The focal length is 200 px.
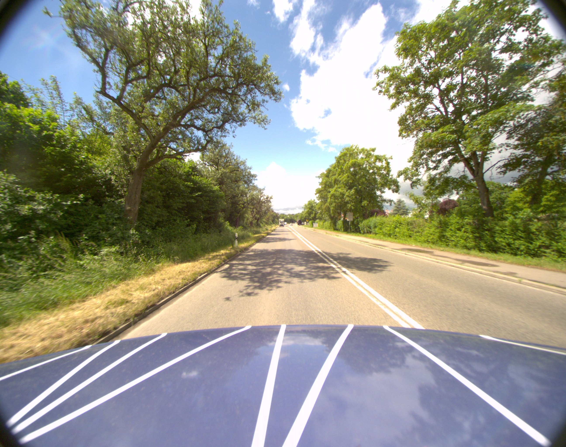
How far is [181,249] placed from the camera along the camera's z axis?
10.1m

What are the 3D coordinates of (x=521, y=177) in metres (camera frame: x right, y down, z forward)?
(13.87, -2.84, 11.61)

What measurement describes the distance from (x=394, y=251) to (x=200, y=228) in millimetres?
14764

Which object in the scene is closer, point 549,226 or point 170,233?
point 549,226

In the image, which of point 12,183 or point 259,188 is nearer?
point 12,183

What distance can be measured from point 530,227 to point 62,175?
18.2 metres

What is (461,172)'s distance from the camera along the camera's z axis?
41.2 feet

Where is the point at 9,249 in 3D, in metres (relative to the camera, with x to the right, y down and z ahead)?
(-7.38, 0.65, 5.34)

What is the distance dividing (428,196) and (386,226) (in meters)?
5.77

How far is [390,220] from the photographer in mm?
19054

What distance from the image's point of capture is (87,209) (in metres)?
8.49

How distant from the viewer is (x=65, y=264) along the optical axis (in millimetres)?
5354

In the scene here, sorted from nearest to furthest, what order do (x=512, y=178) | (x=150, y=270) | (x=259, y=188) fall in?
(x=150, y=270) < (x=512, y=178) < (x=259, y=188)

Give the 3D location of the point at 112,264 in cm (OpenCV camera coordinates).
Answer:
(-498, 112, 577)

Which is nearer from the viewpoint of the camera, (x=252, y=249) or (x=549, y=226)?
(x=549, y=226)

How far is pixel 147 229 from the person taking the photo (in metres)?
9.36

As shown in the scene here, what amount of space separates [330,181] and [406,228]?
1706 centimetres

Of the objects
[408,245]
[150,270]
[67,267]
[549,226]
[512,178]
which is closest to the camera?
[67,267]

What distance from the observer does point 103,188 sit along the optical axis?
9048 mm

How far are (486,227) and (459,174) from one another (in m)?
4.58

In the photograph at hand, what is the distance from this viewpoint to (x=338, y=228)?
3737 centimetres

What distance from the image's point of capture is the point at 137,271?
6.67 m

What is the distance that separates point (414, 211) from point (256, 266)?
15047 mm
